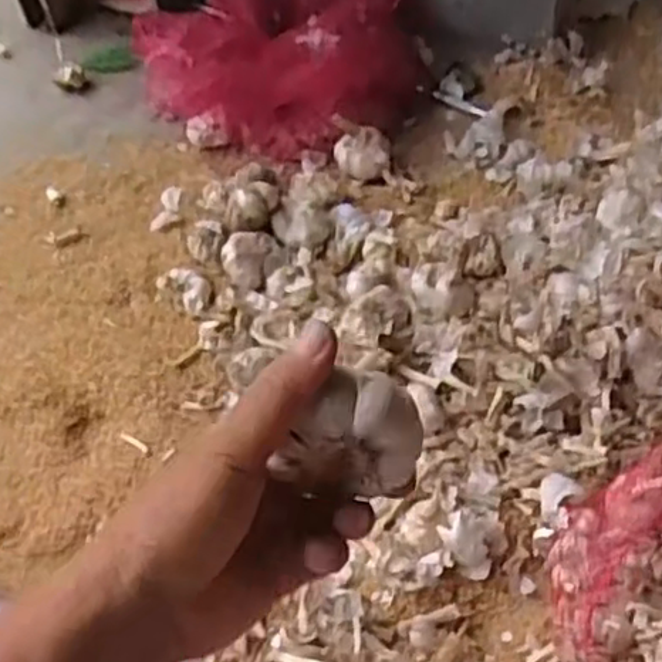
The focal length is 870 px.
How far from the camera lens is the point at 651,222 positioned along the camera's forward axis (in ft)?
3.27

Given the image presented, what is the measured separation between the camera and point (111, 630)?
0.961ft

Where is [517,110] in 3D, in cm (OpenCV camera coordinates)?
(26.9, -31.2, 127.2)

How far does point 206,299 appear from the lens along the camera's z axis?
40.71 inches

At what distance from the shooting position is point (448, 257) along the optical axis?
41.02 inches

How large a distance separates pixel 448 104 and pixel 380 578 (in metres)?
0.77

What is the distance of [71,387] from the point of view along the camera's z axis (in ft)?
3.24

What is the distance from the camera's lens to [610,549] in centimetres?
75.0

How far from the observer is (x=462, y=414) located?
897mm

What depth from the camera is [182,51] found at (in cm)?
127.0

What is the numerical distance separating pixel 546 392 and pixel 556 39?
68.0cm

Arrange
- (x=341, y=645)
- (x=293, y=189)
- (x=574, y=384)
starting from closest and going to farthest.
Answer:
(x=341, y=645), (x=574, y=384), (x=293, y=189)

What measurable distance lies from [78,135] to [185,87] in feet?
0.55

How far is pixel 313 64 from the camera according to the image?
121.3cm

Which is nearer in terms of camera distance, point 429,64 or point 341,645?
point 341,645

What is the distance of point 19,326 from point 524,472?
0.61m

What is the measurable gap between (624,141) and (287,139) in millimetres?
446

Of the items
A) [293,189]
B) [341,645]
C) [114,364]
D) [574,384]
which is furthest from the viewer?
[293,189]

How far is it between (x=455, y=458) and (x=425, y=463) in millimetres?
31

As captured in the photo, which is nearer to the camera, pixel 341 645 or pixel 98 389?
pixel 341 645

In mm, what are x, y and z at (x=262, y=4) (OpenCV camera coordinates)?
(-99, -485, 1399)

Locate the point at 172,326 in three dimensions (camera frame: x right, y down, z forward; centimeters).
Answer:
(-18.1, -0.3, 103.6)

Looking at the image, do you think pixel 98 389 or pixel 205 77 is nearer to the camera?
pixel 98 389
